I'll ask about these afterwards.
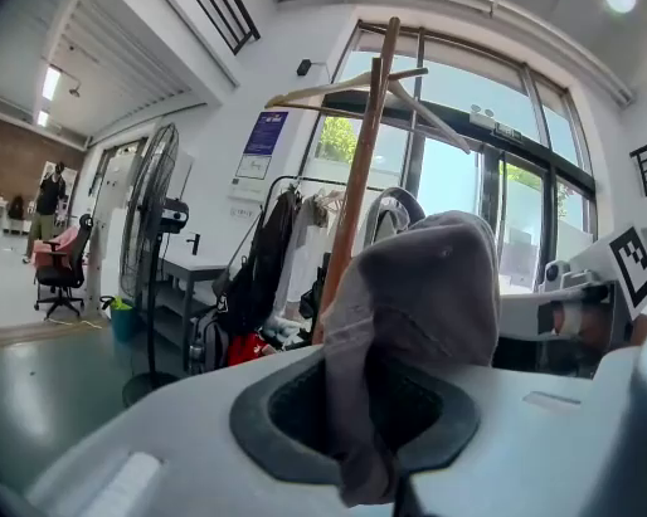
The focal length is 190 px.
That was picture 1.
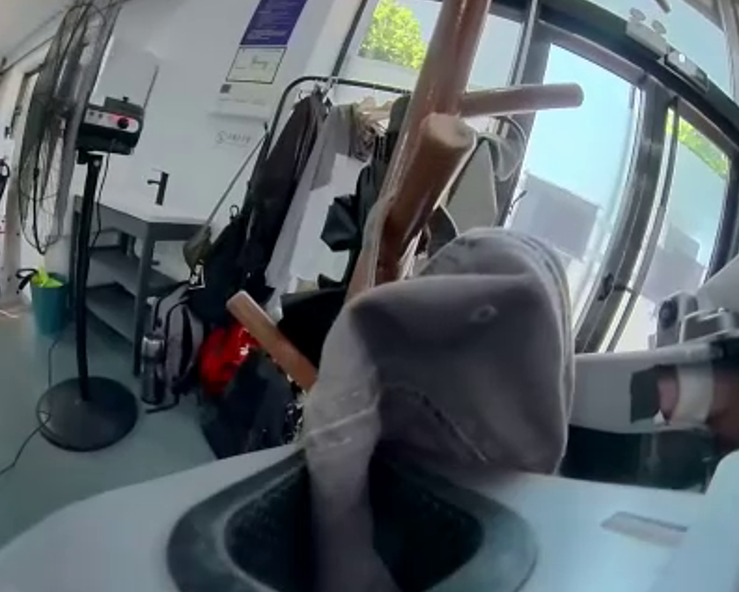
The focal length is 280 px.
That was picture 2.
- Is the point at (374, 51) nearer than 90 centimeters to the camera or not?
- no
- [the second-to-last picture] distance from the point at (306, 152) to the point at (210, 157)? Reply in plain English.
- Somewhere around 90 centimeters.
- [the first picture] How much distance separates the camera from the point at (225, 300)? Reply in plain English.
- Approximately 115 centimeters.
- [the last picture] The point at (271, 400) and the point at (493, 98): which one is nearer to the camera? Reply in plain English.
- The point at (493, 98) is the nearer one.
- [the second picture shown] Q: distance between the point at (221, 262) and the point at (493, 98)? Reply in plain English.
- Approximately 110 centimeters.
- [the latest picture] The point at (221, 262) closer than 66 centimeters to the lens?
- no
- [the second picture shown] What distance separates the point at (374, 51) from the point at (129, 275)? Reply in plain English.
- They're about 177 centimeters apart.
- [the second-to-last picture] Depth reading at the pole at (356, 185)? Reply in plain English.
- It's roughly 28 centimeters from the lens.
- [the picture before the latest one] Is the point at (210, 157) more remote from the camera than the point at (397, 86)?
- yes
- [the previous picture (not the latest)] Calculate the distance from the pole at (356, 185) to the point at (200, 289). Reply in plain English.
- Roughly 156 centimeters in a straight line.
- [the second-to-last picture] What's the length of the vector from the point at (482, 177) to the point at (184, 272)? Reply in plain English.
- About 248 centimeters.
